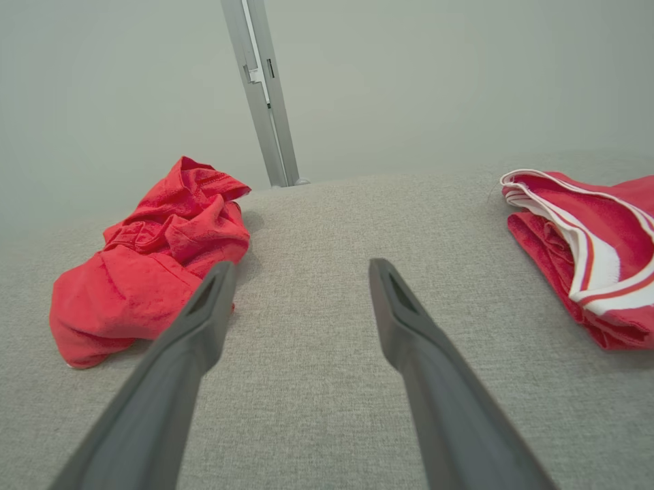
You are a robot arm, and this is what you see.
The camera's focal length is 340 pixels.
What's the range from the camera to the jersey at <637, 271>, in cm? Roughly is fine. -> Approx. 21 centimetres
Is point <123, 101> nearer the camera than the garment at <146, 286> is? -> Nope
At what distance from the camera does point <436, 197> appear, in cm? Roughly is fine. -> Approx. 37 centimetres
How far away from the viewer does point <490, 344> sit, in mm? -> Approx. 211 millimetres
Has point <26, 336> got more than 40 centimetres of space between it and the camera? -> Nope
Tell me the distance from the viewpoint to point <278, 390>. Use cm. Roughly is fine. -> Approx. 20 centimetres
